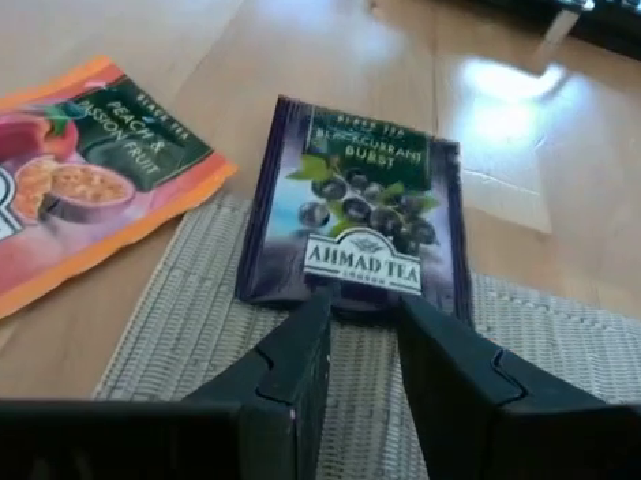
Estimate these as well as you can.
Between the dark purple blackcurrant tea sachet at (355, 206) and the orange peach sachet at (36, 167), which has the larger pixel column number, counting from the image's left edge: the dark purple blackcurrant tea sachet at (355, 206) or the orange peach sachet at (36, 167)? the dark purple blackcurrant tea sachet
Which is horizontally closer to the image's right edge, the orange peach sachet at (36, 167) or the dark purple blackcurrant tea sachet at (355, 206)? the dark purple blackcurrant tea sachet
